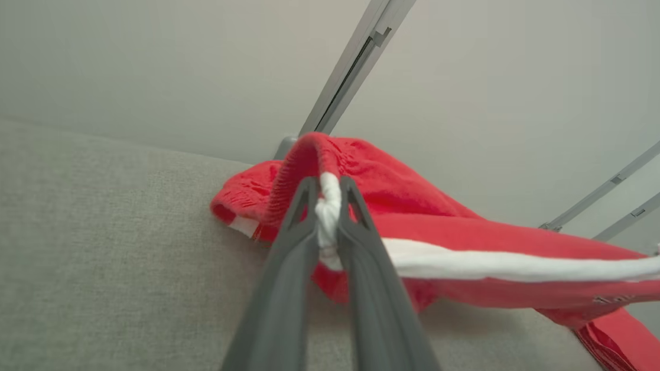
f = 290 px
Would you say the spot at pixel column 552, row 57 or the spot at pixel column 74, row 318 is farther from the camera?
The spot at pixel column 552, row 57
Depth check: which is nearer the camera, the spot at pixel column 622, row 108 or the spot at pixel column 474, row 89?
The spot at pixel column 474, row 89
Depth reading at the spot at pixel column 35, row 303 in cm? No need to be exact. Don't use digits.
Fourteen centimetres
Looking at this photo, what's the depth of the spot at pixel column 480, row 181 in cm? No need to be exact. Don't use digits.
Eighty-three centimetres
